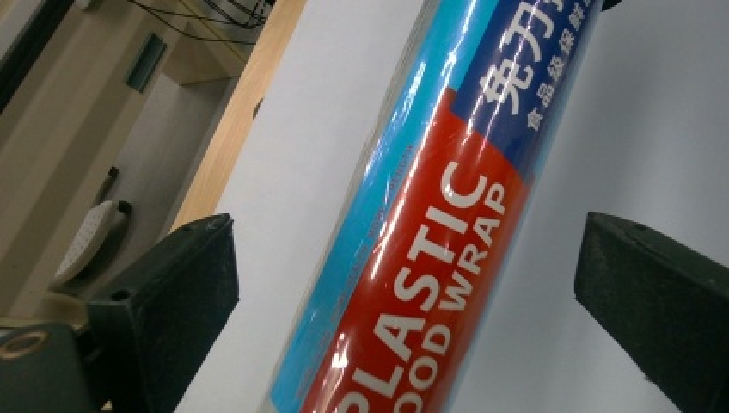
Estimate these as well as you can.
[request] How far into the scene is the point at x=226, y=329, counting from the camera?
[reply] 319 mm
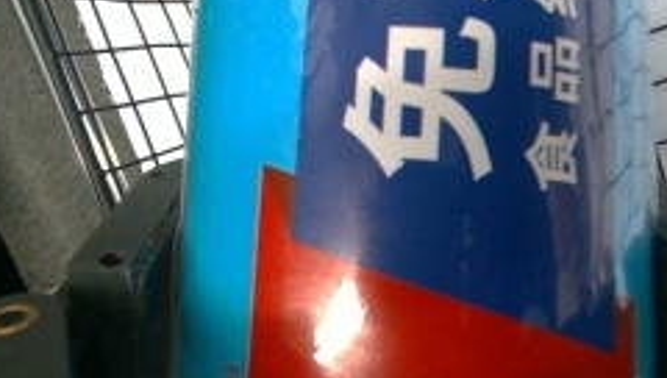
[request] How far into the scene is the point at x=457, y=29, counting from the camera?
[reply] 59 mm
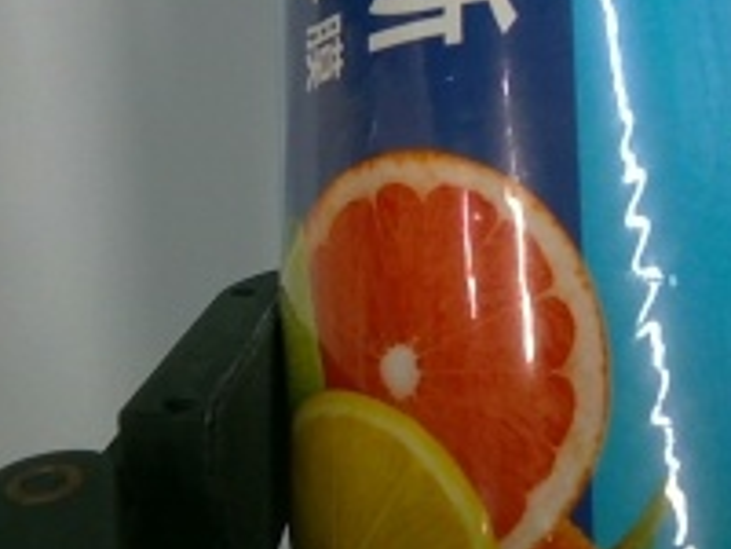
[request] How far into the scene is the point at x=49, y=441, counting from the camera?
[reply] 199 mm
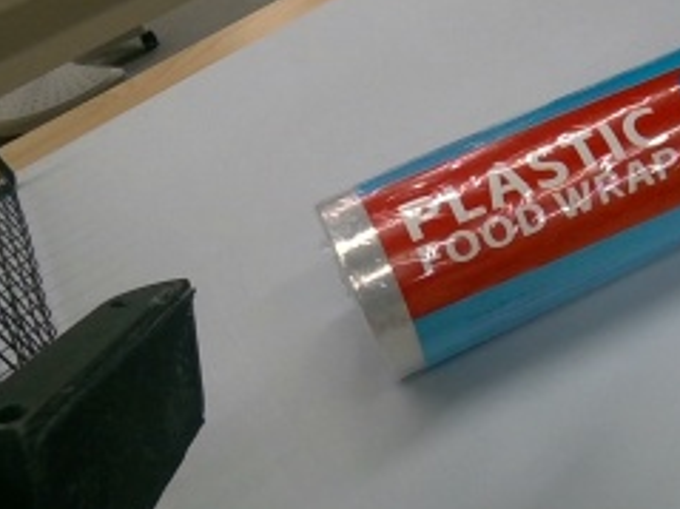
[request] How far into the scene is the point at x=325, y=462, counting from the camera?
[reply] 189 mm
